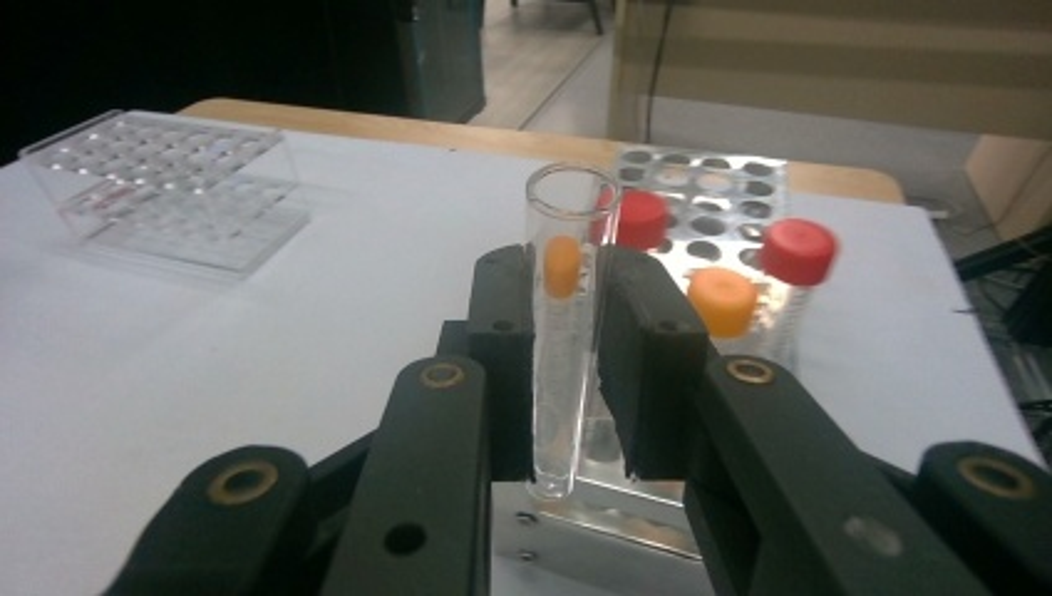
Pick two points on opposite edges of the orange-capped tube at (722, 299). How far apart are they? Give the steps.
Physical span: about 2.0 cm
Opposite edges: (722, 269), (722, 336)
Span in pixels = 336 - 269 = 67 px
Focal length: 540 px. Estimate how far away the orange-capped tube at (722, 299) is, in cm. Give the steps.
Depth = focal length * physical span / span in pixels = 540 * 2.0 / 67 = 16.1 cm
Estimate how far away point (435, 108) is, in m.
1.821
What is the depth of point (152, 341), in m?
0.326
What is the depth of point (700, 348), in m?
0.078
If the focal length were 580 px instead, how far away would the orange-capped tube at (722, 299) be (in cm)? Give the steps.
Depth = focal length * physical span / span in pixels = 580 * 2.0 / 67 = 17.3 cm
